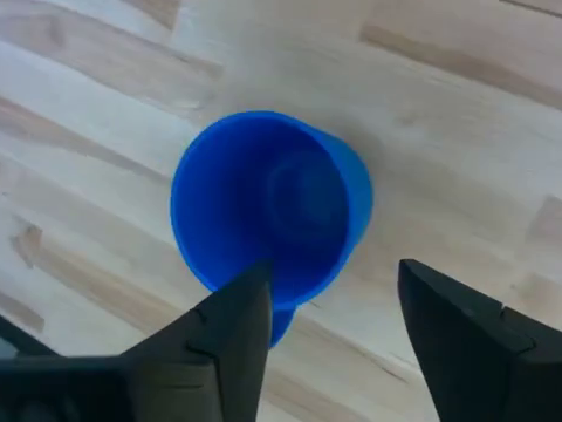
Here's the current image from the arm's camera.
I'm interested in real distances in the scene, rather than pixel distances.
Between the point at (437, 31) and the point at (157, 277), what's the distance? -> 257 mm
What is the distance between the point at (434, 338) and the point at (189, 184), measured point to point? -> 136 mm
Which is farther from the spot the photo was taken from, the point at (471, 74) or the point at (19, 147)? -> The point at (19, 147)
Can you tell if the point at (422, 127) is closer to the camera than the point at (157, 277)? -> Yes
what is distance of the point at (434, 338) to the camera -> 81 mm
Checking: how far is the point at (189, 184) from my camera right now? -> 186 mm
Estimate the distance that separates the point at (19, 147) and the point at (471, 74). -> 356 mm
